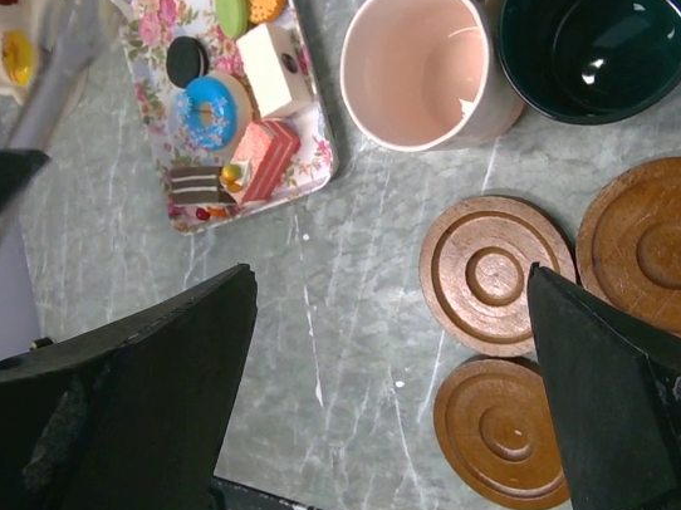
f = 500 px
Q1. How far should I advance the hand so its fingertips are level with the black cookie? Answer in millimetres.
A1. Approximately 302 mm.

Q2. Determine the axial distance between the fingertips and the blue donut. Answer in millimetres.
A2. Roughly 255 mm ahead of the tips.

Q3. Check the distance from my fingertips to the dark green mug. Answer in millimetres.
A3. That's about 215 mm.

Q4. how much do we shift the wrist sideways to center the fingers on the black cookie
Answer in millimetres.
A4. Roughly 197 mm to the left.

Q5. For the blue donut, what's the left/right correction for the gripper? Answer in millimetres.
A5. 165 mm to the left or so.

